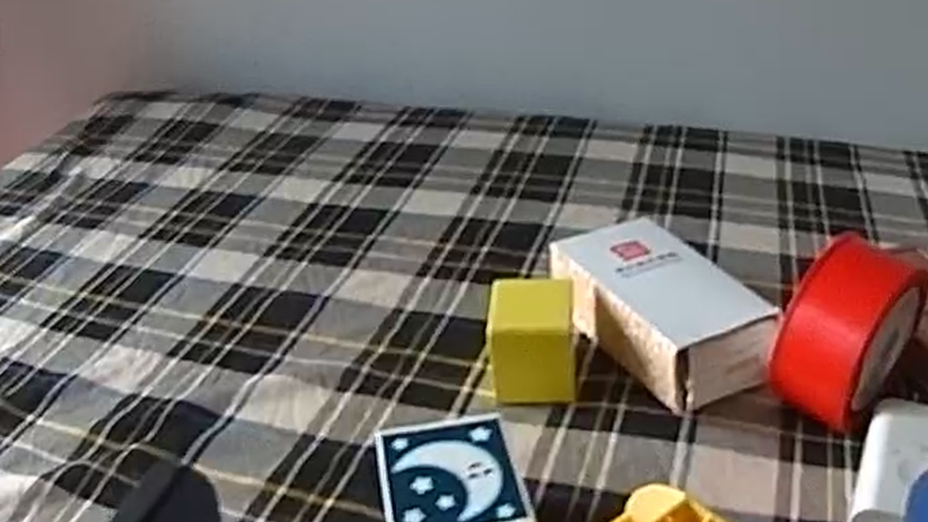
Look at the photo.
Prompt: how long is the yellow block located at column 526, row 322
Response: 3.8 cm.

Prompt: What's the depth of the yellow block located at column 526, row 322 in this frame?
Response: That's 24.1 cm.

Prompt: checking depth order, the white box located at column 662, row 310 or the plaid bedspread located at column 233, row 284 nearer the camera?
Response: The white box is nearer the lens.

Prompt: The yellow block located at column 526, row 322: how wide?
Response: Maybe 2.4 cm.

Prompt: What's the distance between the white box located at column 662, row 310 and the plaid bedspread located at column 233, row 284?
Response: My estimate is 17.1 cm.

